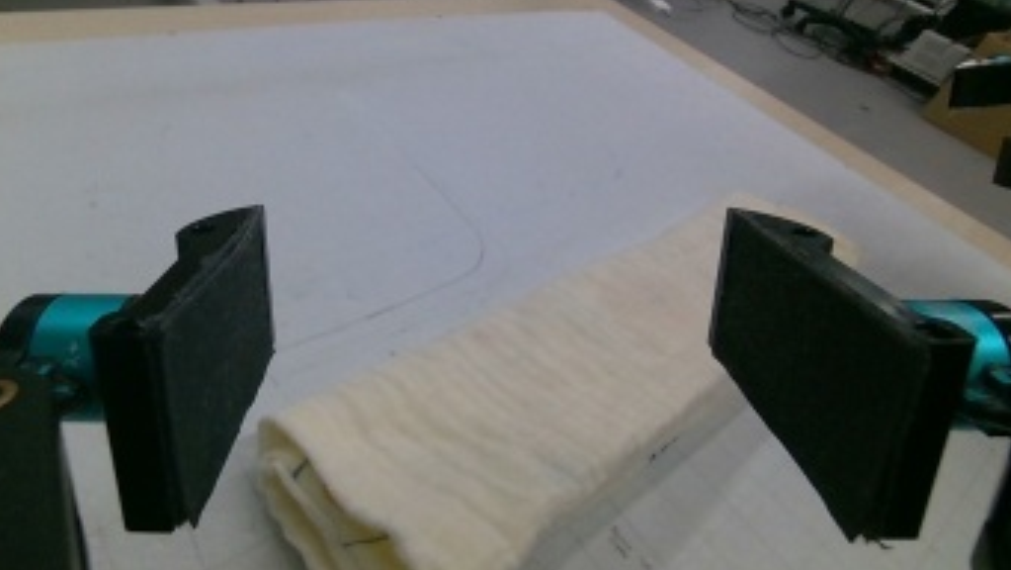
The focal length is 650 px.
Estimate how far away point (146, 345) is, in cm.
6.5
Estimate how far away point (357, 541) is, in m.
0.16
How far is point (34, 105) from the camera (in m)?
0.29
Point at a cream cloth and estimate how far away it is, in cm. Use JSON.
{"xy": [428, 464], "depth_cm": 17.8}
